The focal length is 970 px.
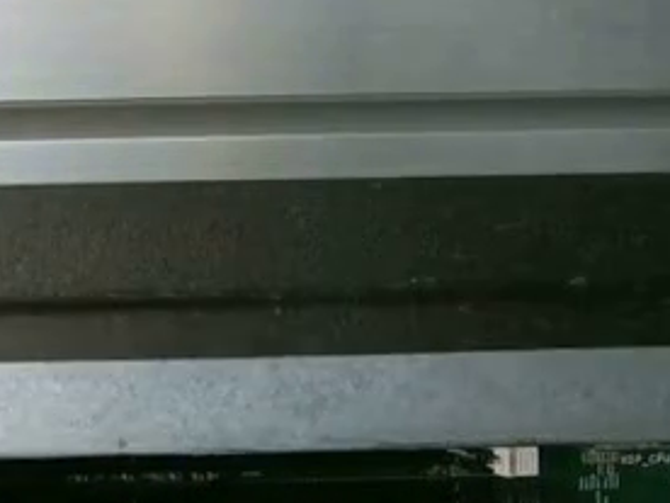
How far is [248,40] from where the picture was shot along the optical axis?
0.797 ft

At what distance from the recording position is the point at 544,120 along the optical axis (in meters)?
0.255

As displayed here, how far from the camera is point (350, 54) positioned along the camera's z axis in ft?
0.810

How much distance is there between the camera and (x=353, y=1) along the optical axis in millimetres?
248

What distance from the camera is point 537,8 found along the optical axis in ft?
0.838

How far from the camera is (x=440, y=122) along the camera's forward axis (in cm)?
25.1

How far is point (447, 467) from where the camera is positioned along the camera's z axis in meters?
0.217

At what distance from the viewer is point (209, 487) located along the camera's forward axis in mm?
210

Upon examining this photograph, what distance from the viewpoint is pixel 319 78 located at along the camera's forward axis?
0.804ft
